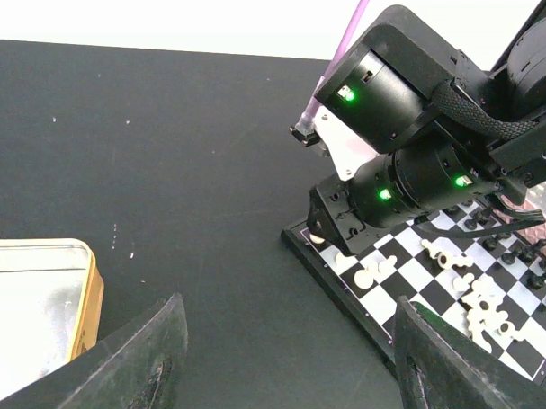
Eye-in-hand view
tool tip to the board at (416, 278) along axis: 24.1 cm
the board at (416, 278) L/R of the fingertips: right
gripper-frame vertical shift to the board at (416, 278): down by 17.6 cm
